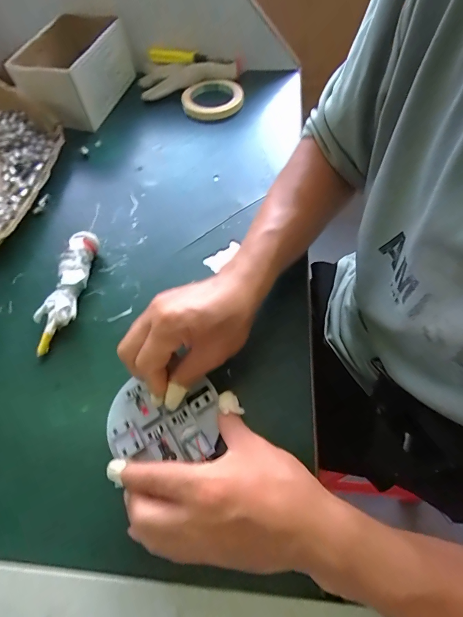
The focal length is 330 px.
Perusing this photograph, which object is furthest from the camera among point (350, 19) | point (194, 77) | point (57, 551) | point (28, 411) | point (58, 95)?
point (350, 19)

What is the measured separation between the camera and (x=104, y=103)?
0.597 metres

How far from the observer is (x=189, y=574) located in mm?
263

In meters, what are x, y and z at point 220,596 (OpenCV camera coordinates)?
(-0.008, 0.217, 0.252)

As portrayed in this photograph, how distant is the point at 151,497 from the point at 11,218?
0.390 meters

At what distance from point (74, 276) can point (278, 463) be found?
0.284 metres

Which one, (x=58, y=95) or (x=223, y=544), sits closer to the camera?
(x=223, y=544)

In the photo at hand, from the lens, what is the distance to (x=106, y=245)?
438 mm

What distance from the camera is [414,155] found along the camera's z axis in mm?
234

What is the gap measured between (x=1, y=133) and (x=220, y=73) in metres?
0.384

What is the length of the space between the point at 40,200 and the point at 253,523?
478mm

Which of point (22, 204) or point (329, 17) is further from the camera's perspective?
point (329, 17)

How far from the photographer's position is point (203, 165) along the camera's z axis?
52.3 centimetres

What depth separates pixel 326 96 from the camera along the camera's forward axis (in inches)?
13.72

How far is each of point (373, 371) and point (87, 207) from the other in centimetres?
43.5

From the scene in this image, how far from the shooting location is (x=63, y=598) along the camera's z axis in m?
0.254

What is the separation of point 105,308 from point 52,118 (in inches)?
14.79

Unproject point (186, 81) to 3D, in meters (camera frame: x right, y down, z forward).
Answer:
(-0.081, -0.415, 0.611)

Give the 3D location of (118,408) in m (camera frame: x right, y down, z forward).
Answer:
(-0.103, 0.092, 0.307)

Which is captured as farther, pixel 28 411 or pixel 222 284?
pixel 28 411

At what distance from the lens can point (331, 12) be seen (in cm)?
113.7

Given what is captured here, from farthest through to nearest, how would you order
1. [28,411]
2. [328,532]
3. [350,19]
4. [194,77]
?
[350,19] > [194,77] > [28,411] > [328,532]

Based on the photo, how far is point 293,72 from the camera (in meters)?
0.648
